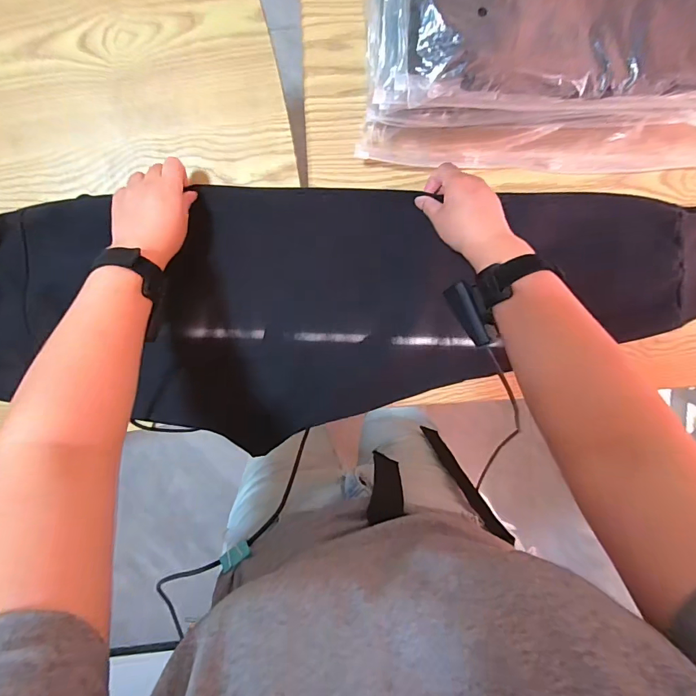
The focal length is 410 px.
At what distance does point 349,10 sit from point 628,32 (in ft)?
0.92

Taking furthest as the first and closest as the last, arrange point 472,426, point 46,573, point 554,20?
point 472,426, point 554,20, point 46,573

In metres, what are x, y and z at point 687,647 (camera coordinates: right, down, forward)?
(0.165, 0.145, 0.234)

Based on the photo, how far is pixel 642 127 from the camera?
1.656 ft

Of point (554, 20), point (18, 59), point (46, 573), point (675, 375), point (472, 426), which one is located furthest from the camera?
point (472, 426)

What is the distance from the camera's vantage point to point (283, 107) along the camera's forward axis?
18.40 inches

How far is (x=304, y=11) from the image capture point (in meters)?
0.45

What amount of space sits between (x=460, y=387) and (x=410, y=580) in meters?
0.35

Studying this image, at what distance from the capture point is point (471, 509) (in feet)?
1.64

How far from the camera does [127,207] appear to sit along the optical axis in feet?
1.31

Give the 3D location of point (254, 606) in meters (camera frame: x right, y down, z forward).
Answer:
(-0.051, 0.135, 0.227)

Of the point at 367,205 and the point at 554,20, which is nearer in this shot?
the point at 554,20

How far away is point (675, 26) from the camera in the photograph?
34.7 centimetres

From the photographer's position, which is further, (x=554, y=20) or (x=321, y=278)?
(x=321, y=278)

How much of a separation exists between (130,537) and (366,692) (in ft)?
4.36

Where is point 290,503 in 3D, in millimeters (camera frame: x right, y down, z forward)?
(-67, 172, 475)

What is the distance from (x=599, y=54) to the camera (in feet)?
1.13

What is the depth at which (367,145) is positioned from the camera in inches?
18.25

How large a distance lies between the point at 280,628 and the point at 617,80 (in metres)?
0.47

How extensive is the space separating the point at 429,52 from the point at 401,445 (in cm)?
51.0

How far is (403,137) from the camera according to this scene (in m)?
0.49

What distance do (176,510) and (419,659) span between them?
1.31 metres

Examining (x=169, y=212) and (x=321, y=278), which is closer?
(x=169, y=212)
